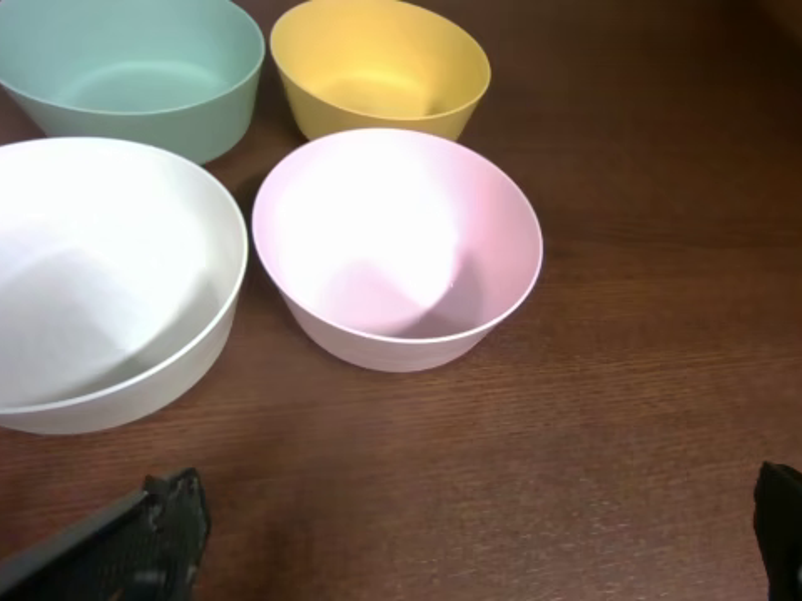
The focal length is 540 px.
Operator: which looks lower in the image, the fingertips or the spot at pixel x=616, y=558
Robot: the spot at pixel x=616, y=558
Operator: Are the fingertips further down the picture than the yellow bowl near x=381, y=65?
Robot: yes
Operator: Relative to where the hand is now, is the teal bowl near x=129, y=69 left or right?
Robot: left
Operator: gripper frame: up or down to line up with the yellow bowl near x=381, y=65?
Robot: up
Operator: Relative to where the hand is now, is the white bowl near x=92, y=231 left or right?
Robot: left
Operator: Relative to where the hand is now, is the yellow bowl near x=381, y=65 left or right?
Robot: left
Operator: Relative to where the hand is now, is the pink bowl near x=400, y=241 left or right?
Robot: left
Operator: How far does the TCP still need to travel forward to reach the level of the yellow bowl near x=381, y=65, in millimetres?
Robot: 312
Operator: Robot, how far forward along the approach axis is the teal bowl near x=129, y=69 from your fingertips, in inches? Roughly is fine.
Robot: 10
